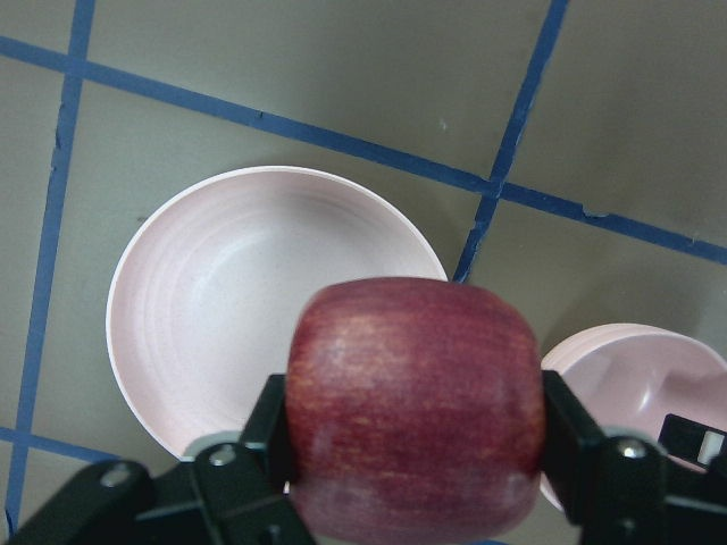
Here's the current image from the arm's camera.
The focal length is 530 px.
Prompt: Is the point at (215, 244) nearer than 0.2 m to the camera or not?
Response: nope

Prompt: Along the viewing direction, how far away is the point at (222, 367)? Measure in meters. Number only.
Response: 0.324

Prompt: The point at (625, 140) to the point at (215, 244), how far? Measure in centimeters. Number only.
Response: 23.9

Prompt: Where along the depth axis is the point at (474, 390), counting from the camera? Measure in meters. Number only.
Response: 0.128

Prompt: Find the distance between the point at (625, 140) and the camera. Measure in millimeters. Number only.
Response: 299

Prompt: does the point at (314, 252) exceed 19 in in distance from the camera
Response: nope

